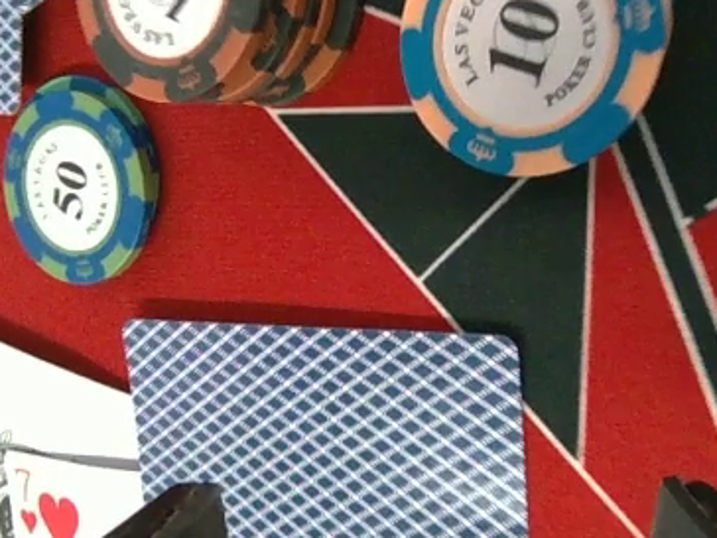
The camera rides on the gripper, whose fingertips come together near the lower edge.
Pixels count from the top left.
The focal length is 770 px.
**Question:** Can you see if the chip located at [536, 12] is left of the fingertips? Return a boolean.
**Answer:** False

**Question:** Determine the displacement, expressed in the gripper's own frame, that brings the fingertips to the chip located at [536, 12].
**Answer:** 0.5 inches right; 2.2 inches up; 1.7 inches forward

